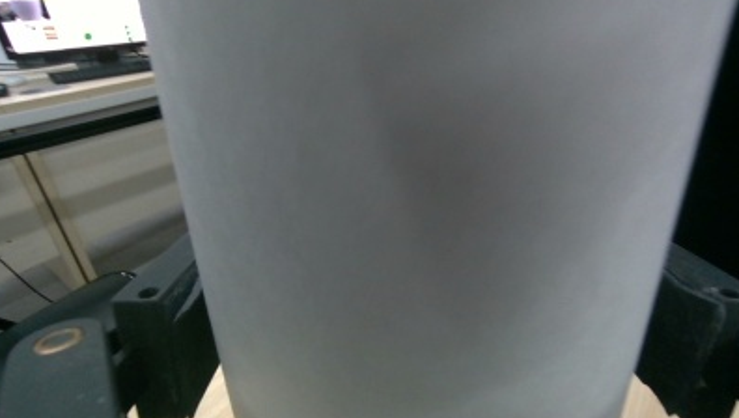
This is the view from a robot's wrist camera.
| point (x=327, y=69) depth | 0.04 m. |
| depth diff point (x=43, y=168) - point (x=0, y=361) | 0.49 m. |
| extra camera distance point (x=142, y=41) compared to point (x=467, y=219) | 1.55 m. |
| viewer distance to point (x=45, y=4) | 1.34 m. |
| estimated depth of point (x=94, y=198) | 1.38 m. |
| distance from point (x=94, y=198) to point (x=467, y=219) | 1.64 m. |
